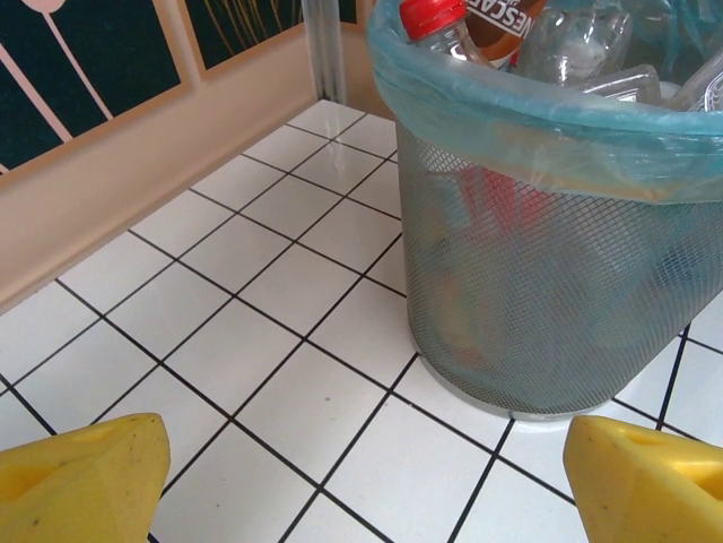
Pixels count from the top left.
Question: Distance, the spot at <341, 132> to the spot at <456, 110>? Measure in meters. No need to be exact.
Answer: Straight line: 0.55 meters.

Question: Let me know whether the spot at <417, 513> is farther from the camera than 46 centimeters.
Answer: nope

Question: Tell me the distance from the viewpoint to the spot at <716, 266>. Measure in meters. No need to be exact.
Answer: About 0.22 meters.

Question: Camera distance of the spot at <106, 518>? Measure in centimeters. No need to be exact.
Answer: The spot at <106, 518> sits about 7 centimeters away.

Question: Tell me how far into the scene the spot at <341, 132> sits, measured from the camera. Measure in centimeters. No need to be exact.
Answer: It's 69 centimeters away.

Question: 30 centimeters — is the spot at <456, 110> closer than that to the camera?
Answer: yep

